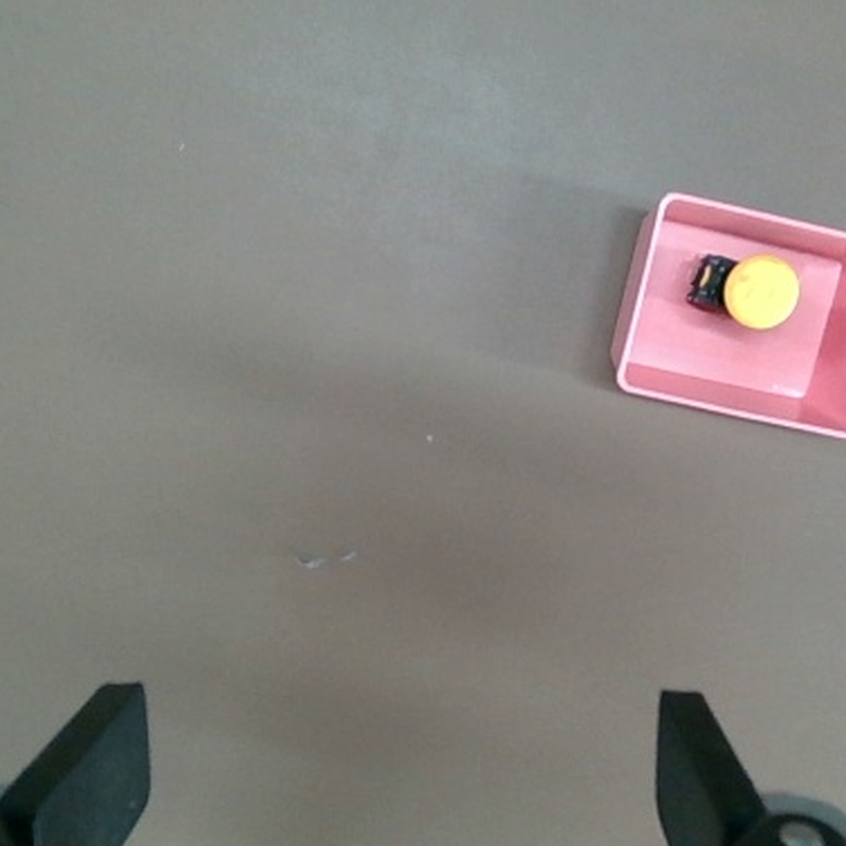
With the camera held level facing south, which way from centre lies the yellow button near [764, 290], east or west?
west
Would turning the camera to the right make the yellow button near [764, 290] drift toward the edge of the frame?
no
Turn this picture through a full turn: is the pink box near [808, 371] then on the left or right of it?
right
